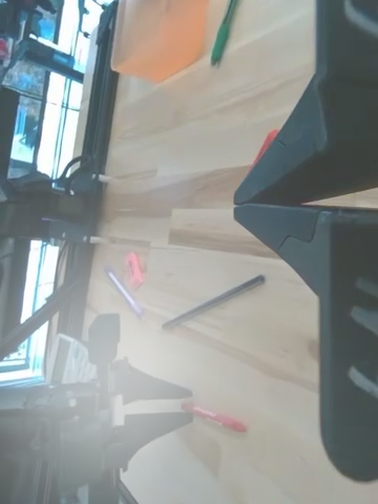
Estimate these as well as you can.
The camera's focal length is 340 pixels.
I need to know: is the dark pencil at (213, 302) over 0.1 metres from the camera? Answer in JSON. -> {"answer": true}
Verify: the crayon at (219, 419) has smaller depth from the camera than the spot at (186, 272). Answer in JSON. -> {"answer": true}
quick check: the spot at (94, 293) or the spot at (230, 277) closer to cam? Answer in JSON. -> {"answer": "spot at (230, 277)"}
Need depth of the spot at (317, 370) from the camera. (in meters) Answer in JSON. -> {"answer_m": 0.256}
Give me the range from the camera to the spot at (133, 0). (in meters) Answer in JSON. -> {"answer_m": 0.465}
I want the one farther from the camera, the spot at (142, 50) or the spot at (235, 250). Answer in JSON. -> {"answer": "spot at (142, 50)"}
